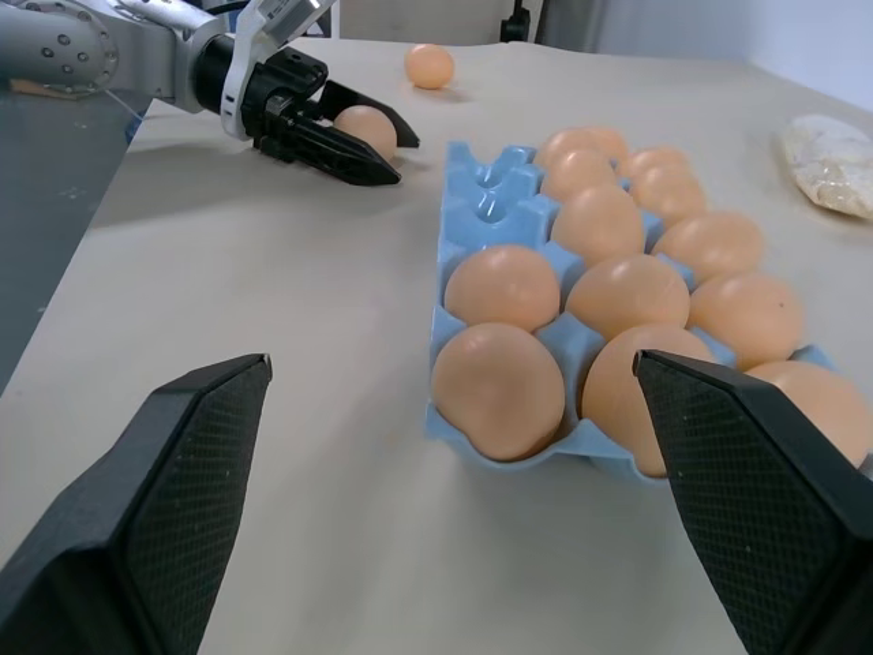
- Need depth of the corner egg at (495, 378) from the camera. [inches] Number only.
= 6.2
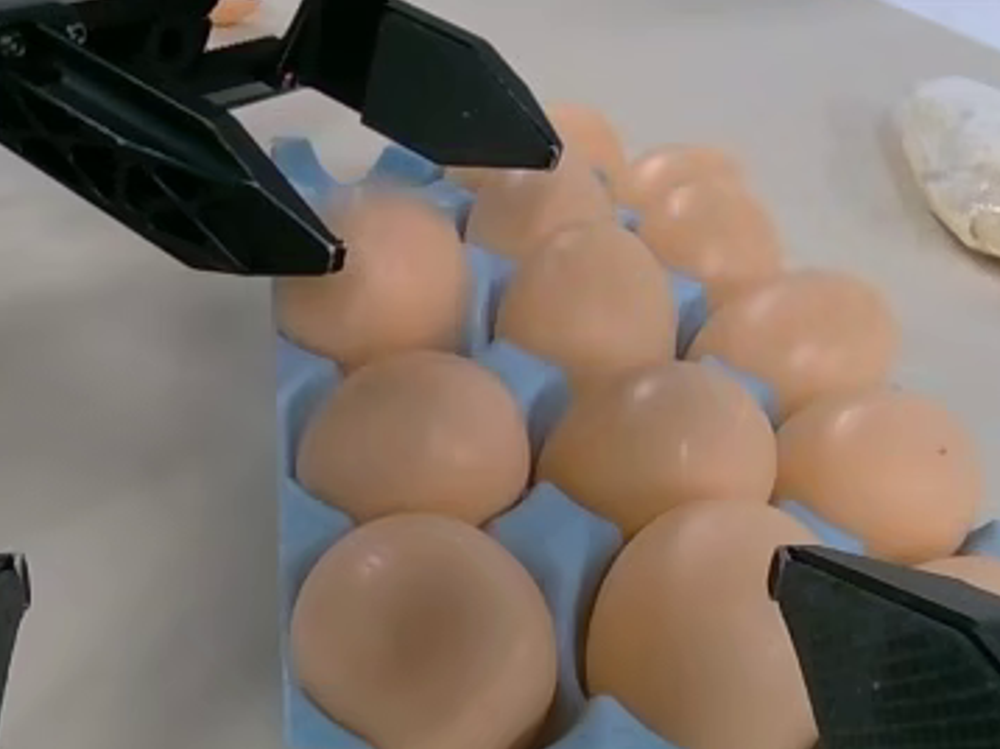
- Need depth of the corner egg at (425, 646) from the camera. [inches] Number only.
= 6.3
